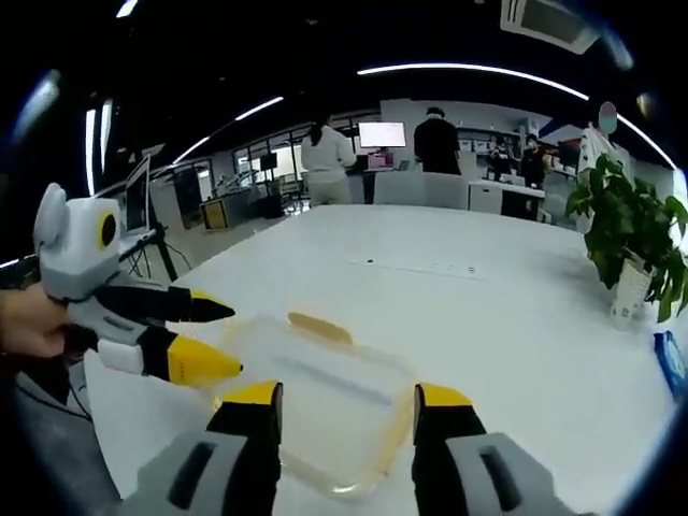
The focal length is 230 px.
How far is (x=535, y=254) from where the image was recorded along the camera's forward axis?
439 millimetres

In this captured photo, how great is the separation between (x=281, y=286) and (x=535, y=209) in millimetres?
2713

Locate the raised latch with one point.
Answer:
[320,327]

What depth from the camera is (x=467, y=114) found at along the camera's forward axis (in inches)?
106.72

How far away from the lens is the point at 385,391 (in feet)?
0.675

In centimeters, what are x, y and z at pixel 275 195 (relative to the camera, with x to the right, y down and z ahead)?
(-136.0, -158.8, 407.8)

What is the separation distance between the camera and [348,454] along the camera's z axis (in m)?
0.149

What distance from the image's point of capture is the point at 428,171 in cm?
169.2

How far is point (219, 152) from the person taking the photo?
14.633 ft

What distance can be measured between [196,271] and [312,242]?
353mm

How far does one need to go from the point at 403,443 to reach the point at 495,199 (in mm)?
2369

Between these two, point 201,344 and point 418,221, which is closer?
point 201,344

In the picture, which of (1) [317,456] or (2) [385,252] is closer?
(1) [317,456]

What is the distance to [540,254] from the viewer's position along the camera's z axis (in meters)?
0.439

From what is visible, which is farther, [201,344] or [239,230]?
[239,230]

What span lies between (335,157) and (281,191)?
3.131 meters

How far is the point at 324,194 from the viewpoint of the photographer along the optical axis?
1501mm

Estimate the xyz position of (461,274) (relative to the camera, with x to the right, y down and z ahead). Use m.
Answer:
(0.220, -0.004, 0.392)

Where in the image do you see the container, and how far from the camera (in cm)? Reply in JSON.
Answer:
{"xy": [323, 409], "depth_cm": 19.4}
